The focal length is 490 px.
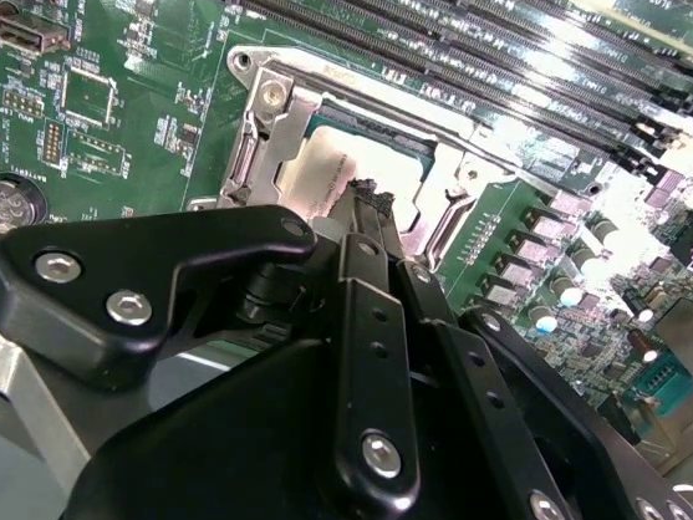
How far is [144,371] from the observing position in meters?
0.072

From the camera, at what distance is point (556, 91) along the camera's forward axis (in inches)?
6.00

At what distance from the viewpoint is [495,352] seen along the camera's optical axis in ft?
0.362

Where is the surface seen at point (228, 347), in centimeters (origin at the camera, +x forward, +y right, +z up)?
(20.6, -5.0, -3.7)

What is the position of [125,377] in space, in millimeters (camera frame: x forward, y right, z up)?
(70, -32, -17)

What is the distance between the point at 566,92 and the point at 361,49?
6.5 cm

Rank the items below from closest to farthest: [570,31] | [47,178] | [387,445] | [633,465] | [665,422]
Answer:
[387,445]
[633,465]
[570,31]
[47,178]
[665,422]

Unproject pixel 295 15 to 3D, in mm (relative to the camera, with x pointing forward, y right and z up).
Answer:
(141, -15, 72)

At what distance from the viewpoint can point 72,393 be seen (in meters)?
0.067

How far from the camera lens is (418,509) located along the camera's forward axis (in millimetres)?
69

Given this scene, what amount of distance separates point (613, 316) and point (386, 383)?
15.8 centimetres

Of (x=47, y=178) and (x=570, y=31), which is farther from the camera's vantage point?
(x=47, y=178)

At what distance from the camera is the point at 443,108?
15.6 cm

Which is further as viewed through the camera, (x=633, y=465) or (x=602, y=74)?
(x=602, y=74)

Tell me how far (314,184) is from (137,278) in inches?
3.71

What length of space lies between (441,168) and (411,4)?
51 millimetres

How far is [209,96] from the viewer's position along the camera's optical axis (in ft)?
0.512

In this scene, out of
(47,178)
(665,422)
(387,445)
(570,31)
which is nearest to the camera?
(387,445)

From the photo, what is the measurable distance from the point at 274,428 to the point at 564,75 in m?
0.136

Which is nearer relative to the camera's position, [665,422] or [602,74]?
[602,74]

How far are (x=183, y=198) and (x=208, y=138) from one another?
2.5cm

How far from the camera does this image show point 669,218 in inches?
7.01

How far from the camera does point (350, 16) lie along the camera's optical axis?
0.463ft
